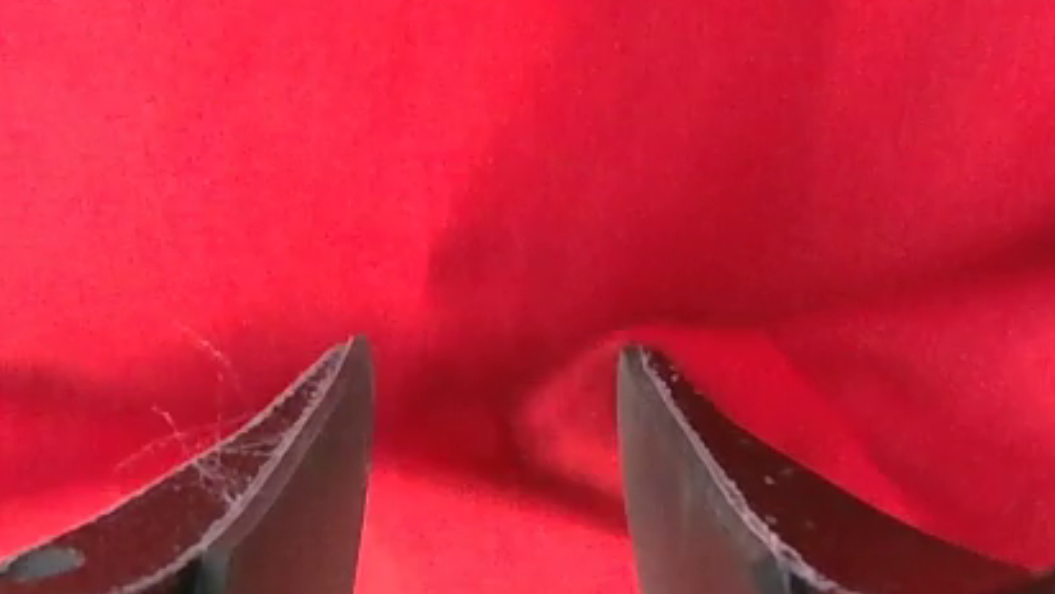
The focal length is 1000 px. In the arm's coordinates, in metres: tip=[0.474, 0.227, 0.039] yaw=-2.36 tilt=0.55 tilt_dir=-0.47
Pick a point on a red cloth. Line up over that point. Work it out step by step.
Red cloth: at (807, 3)
Where the gripper would land: (512, 319)
Gap right in the picture ≈ 0.042 m
Gap up in the picture ≈ 0.052 m
Picture right, in the arm's axes = (cos(yaw), sin(yaw)) = (cos(-2.36), sin(-2.36)) = (-0.710, -0.704)
Picture up, in the arm's axes = (-sin(yaw), cos(yaw)) = (0.704, -0.710)
Move = gap right * picture right + gap up * picture up = 0.042 * (-0.710, -0.704) + 0.052 * (0.704, -0.710) = (0.007, -0.066) m
New position = tip + move = (0.474, 0.227) + (0.007, -0.066) = (0.481, 0.161) m
Distance to move = sqrt(0.007^2 + (-0.066)^2) = 0.066 m
Lined up already (within 0.02 m)? 0.066 >= 0.02, so no
